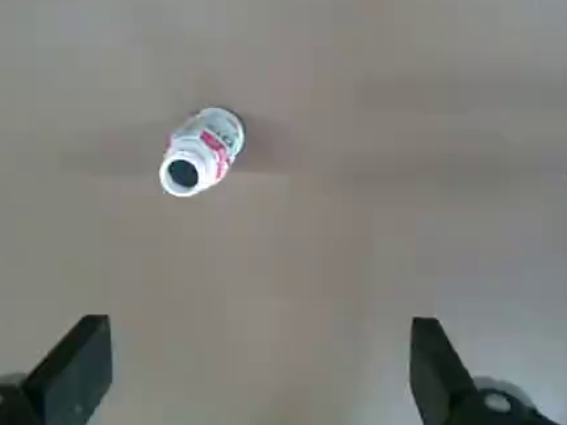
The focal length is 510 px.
How far left or right, up or down, and forward or back must the fingertips move to reach the white bottle at x=205, y=145? Report lengths in cm. Use a full sentence.
To land the fingertips on the white bottle at x=205, y=145, translate the gripper 7 cm to the left, 2 cm up and 30 cm forward.
